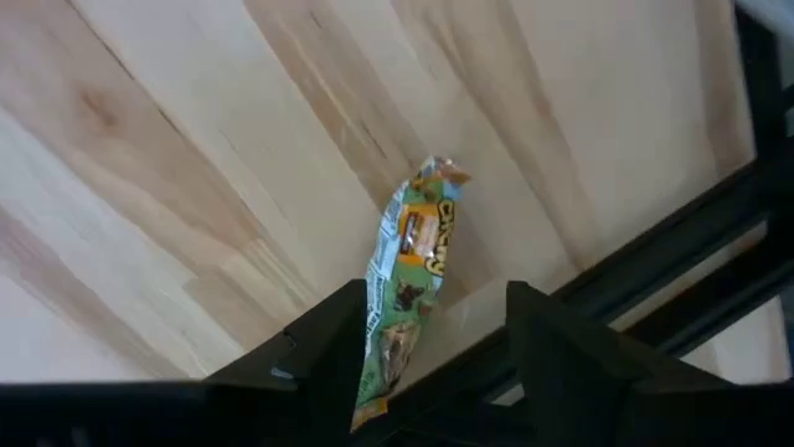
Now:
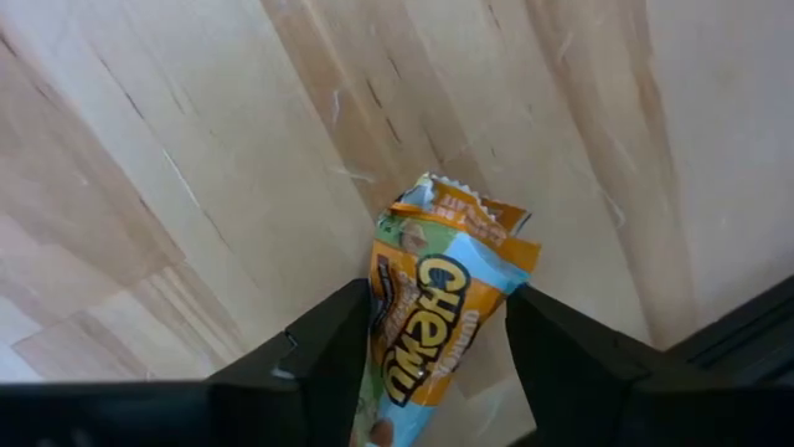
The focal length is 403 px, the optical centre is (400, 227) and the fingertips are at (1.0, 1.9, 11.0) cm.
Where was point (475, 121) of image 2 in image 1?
[430, 137]
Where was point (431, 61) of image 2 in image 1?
[394, 101]
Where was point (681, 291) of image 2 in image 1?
[589, 229]
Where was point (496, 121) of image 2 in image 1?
[444, 135]
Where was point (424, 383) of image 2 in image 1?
[421, 296]
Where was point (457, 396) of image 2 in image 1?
[439, 308]
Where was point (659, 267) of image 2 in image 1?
[569, 214]
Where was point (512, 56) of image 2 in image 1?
[448, 95]
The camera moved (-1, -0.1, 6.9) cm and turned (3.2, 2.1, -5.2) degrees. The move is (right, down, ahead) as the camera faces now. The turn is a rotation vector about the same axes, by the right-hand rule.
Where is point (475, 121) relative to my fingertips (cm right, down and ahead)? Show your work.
Same point in image 1: (430, 137)
Lens distortion: small
Without the rotation = (430, 137) rotated by (-3.2, -2.1, 5.2) degrees = (422, 163)
Parallax in x = 422 − 475 = -53 px
Pixels from centre = 422 − 400 = 22 px
Depth = (focal length × move right − pixels from centre × move ahead) / parallax = (403 × (-1) − 22 × 6.9) / (-53) = (-403 − 151.8) / (-53) = -554.8 / (-53) = 10.5 cm
Right of the camera = (x − centre x) × depth / focal length = (475 − 400) × 10.5 / 403 = 2.0 cm
Down from the camera = (y − centre y) × depth / focal length = (121 − 227) × 10.5 / 403 = -2.8 cm
Offset = (right, down, depth) − fingertips = (2.0, -2.8, 10.5) − (1.0, 1.9, 11.0) = (1.0, -4.7, -0.5) cm
Would closing now pinch that exact spot? no
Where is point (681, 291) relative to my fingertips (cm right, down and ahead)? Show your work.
Same point in image 1: (589, 229)
Lens distortion: small
Without the rotation = (589, 229) rotated by (-3.2, -2.1, 5.2) degrees = (570, 268)
Parallax in x = 570 − 681 = -111 px
Pixels from centre = 570 − 400 = 170 px
Depth = (focal length × move right − pixels from centre × move ahead) / parallax = (403 × (-1) − 170 × 6.9) / (-111) = (-403 − 1173) / (-111) = -1576 / (-111) = 14.2 cm
Right of the camera ≈ 10.1 cm
Down from the camera ≈ 2.2 cm
Offset = (right, down, depth) − fingertips = (10.1, 2.2, 14.2) − (1.0, 1.9, 11.0) = (9.1, 0.3, 3.2) cm
Would closing now pinch that exact spot? no
